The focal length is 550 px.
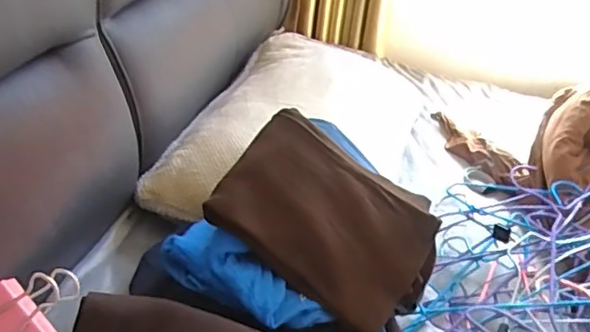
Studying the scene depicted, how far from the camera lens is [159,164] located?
0.980m

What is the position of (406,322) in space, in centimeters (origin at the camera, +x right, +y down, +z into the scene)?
(17.3, 24.2, 86.6)

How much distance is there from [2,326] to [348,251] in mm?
483

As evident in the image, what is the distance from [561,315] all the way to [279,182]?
0.464 metres

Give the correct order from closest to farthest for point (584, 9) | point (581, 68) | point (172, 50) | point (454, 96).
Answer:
point (172, 50) → point (454, 96) → point (584, 9) → point (581, 68)

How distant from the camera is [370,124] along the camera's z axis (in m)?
1.201

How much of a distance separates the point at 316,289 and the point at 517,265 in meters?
0.401

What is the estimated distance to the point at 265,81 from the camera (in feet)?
3.816

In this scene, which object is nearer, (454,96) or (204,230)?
(204,230)

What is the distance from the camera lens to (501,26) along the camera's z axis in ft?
6.792

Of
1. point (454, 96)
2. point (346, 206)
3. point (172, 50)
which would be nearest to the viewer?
point (346, 206)

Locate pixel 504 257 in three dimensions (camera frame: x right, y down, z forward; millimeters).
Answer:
(345, 150, 915)

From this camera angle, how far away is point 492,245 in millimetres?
937

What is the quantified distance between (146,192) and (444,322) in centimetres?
52.4

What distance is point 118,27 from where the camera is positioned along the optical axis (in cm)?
87.6

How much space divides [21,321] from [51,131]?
1.709ft

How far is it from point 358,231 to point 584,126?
22.20 inches

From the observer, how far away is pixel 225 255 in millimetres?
645

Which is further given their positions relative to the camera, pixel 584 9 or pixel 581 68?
pixel 581 68

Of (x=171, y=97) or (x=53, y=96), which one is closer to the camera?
(x=53, y=96)

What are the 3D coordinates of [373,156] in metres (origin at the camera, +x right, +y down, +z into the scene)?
(0.163, -0.019, 1.146)

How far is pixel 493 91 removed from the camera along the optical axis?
5.039ft

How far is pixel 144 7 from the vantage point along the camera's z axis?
89.9 cm
